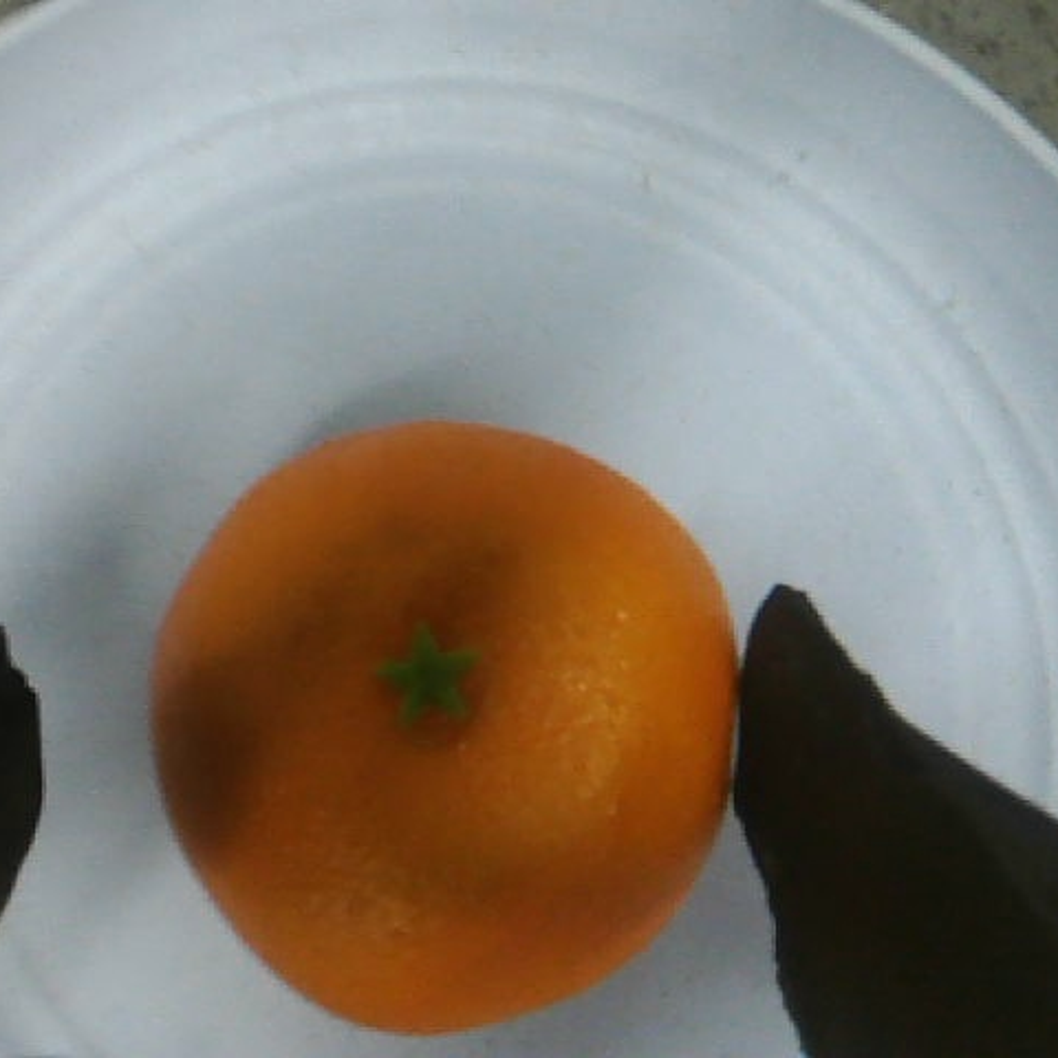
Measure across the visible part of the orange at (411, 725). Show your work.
Actual span ≈ 6.5 cm
Endpoints: (152, 711), (729, 744)
Apparent span = sqrt((729 - 152)^2 + (744 - 711)^2) = 578 px
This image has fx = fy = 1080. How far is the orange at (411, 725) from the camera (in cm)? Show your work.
Depth = focal length * actual span / apparent span = 1080 * 6.5 / 578 = 12.1 cm
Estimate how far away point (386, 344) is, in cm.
18.3
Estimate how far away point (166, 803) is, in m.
0.127
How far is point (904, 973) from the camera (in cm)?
7.9
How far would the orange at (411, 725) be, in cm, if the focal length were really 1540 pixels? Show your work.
Depth = focal length * actual span / apparent span = 1540 * 6.5 / 578 = 17.3 cm
